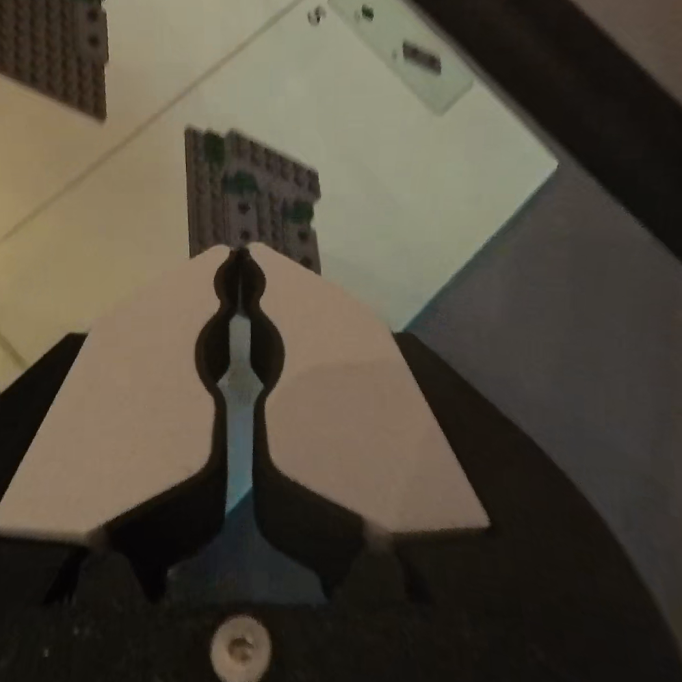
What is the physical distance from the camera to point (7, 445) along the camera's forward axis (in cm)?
6.8

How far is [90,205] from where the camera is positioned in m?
0.14

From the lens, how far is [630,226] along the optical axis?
0.20m

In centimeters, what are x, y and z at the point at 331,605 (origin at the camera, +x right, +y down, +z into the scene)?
(-0.2, 2.6, 5.7)

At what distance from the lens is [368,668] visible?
2.10 inches

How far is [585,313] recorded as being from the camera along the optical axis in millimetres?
188

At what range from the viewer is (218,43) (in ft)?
0.50

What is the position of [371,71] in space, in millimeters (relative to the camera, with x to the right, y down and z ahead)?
(8, -90, 169)

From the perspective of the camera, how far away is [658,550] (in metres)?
0.19

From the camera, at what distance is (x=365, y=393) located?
87 mm

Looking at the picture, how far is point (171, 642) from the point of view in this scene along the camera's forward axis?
2.01 inches
